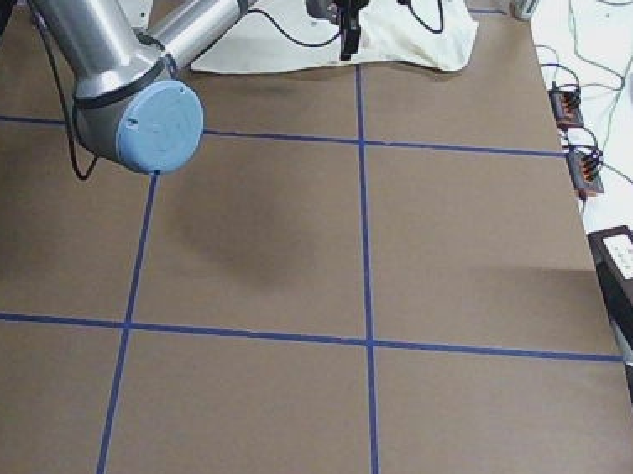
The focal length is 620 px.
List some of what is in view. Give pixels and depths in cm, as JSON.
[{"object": "orange black connector box", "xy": [564, 103], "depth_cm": 138.0}, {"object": "white side desk", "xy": [598, 5], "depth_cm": 161.8}]
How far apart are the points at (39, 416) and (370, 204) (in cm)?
66.0
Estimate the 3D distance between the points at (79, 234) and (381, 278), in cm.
54.1
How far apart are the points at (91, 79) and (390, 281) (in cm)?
63.7
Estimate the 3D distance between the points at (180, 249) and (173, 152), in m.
0.394
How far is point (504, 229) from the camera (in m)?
1.122
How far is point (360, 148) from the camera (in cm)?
123.2
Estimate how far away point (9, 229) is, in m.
1.123
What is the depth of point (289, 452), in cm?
91.3
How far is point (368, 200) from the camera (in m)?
1.161
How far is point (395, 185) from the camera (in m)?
1.184
